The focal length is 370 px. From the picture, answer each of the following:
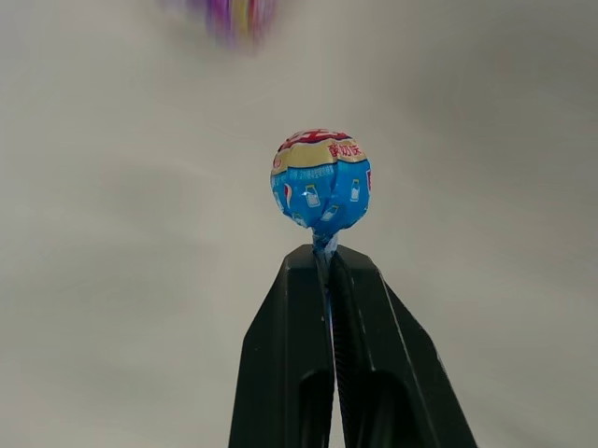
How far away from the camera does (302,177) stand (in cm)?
9.0

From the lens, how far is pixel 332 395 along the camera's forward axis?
60 mm

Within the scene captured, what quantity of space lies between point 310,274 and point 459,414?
37mm

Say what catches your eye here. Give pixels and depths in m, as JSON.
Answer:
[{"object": "blue-wrapped lollipop", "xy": [320, 179], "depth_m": 0.088}, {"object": "purple lollipop", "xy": [233, 17], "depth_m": 0.162}]

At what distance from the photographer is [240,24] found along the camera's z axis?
0.163 metres

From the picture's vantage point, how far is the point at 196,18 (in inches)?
6.45

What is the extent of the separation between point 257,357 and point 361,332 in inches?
0.73

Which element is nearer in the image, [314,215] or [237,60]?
[314,215]

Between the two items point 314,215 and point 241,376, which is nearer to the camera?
point 241,376

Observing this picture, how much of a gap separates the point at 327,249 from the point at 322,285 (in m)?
0.020

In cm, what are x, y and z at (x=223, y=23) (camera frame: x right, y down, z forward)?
(-3.3, -9.0, 16.3)

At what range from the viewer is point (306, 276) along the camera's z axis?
0.077 m

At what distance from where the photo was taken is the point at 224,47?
0.539 ft

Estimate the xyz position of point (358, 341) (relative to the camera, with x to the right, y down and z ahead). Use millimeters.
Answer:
(11, 20, 64)

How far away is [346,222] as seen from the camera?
0.293 ft

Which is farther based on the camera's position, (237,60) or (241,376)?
(237,60)

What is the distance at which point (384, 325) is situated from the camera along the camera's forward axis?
0.066 meters

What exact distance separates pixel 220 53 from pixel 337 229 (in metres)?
0.116
